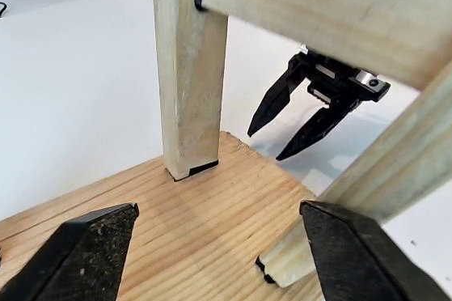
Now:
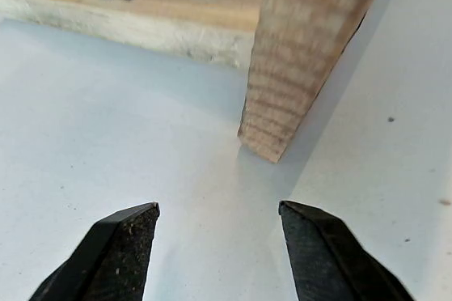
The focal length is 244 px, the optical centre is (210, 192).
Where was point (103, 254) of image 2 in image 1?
on the gripper
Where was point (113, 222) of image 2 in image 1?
on the gripper
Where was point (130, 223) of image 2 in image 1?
on the gripper
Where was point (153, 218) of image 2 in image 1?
on the gripper
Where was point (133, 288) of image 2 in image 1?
on the gripper
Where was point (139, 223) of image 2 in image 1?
on the gripper
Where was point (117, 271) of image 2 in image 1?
on the gripper
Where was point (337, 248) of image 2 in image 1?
on the gripper
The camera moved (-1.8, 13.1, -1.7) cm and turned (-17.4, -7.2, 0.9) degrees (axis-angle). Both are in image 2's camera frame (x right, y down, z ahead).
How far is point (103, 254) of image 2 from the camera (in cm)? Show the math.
In image 1: it moves with the camera, so can't triangulate
Estimated depth: about 6.2 cm
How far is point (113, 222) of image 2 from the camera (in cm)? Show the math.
In image 1: it moves with the camera, so can't triangulate
Estimated depth: about 7.1 cm
